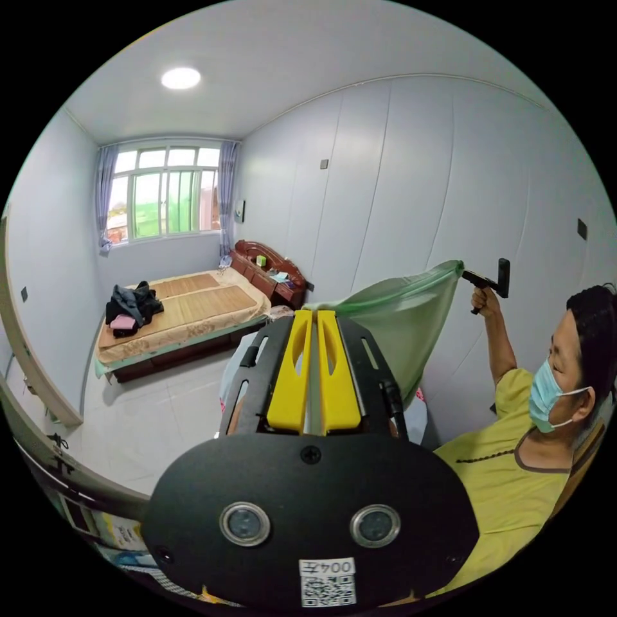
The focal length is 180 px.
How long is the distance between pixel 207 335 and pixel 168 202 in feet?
8.584

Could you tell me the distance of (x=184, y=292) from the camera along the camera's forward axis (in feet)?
7.119

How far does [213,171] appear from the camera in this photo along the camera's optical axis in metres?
2.419

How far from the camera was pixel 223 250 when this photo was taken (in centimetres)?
324.2

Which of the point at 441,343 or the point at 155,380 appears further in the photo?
the point at 155,380

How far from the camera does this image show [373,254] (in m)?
1.430

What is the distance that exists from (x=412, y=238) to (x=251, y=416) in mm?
1464

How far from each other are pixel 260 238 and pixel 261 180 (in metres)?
0.889

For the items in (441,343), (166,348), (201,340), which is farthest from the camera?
(201,340)

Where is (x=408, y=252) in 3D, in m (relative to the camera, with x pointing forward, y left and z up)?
(1.211, -0.740, 0.458)

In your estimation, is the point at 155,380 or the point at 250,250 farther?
the point at 250,250

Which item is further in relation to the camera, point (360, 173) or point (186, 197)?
point (186, 197)

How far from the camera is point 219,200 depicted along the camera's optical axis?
272.3cm

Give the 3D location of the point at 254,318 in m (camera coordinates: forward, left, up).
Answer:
(2.153, 0.689, -0.058)

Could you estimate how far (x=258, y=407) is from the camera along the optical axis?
64 millimetres

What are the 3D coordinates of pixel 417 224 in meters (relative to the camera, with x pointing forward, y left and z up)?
(1.086, -0.773, 0.643)

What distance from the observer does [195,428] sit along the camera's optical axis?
4.195 feet

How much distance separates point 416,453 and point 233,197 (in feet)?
12.789

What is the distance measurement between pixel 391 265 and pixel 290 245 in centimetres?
130.4

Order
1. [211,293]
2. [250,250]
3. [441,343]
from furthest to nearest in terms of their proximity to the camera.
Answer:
[250,250]
[211,293]
[441,343]

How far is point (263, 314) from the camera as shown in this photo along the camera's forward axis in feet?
7.344

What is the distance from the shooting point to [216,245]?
314.2 centimetres

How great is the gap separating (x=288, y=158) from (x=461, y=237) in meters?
2.073
